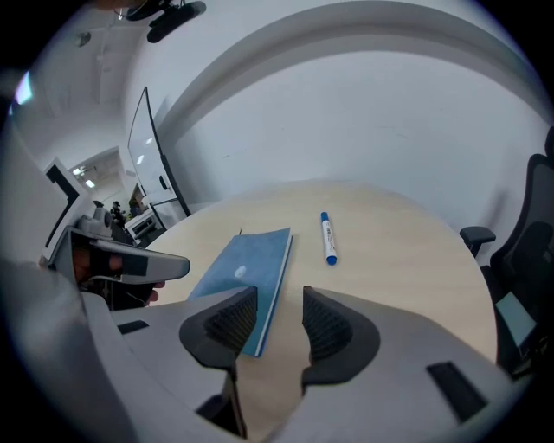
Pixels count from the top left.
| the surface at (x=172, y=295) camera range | 7.7in |
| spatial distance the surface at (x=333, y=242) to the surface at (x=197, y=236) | 16.2in |
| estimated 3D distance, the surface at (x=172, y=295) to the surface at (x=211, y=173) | 41.3in |
